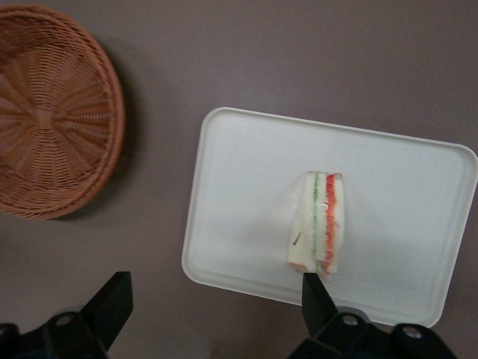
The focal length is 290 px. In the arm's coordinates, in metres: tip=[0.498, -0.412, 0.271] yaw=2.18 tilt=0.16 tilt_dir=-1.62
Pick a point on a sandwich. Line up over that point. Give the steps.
Sandwich: at (321, 224)
Where the gripper would land: (255, 206)
Error right in the image: about 0.093 m
Error up in the image: about -0.024 m
Image right, in the arm's axes = (cos(yaw), sin(yaw)) = (cos(2.18), sin(2.18)) = (-0.572, 0.820)
Image up, in the arm's axes = (-sin(yaw), cos(yaw)) = (-0.820, -0.572)
Move = error right * image right + error up * image up = 0.093 * (-0.572, 0.820) + (-0.024) * (-0.820, -0.572) = (-0.034, 0.090) m
New position = tip + move = (0.498, -0.412) + (-0.034, 0.090) = (0.464, -0.322) m
Distance to move = sqrt((-0.034)^2 + 0.090^2) = 0.096 m
Lined up to begin with (within 0.02 m)? 0.096 >= 0.02, so no
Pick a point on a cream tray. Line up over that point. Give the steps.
Cream tray: at (247, 179)
Where the gripper would land: (255, 206)
Error right in the image: about -0.011 m
Error up in the image: about 0.040 m
Image right, in the arm's axes = (cos(yaw), sin(yaw)) = (cos(2.18), sin(2.18)) = (-0.572, 0.820)
Image up, in the arm's axes = (-sin(yaw), cos(yaw)) = (-0.820, -0.572)
Move = error right * image right + error up * image up = -0.011 * (-0.572, 0.820) + 0.040 * (-0.820, -0.572) = (-0.027, -0.032) m
New position = tip + move = (0.498, -0.412) + (-0.027, -0.032) = (0.471, -0.444) m
Distance to move = sqrt((-0.027)^2 + (-0.032)^2) = 0.042 m
Lined up to begin with (within 0.02 m)? 0.042 >= 0.02, so no
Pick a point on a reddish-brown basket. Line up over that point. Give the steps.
Reddish-brown basket: at (45, 112)
Where the gripper would land: (255, 206)
Error right in the image: about -0.321 m
Error up in the image: about 0.147 m
Image right, in the arm's axes = (cos(yaw), sin(yaw)) = (cos(2.18), sin(2.18)) = (-0.572, 0.820)
Image up, in the arm's axes = (-sin(yaw), cos(yaw)) = (-0.820, -0.572)
Move = error right * image right + error up * image up = -0.321 * (-0.572, 0.820) + 0.147 * (-0.820, -0.572) = (0.063, -0.347) m
New position = tip + move = (0.498, -0.412) + (0.063, -0.347) = (0.561, -0.759) m
Distance to move = sqrt(0.063^2 + (-0.347)^2) = 0.353 m
Lined up to begin with (within 0.02 m)? 0.353 >= 0.02, so no
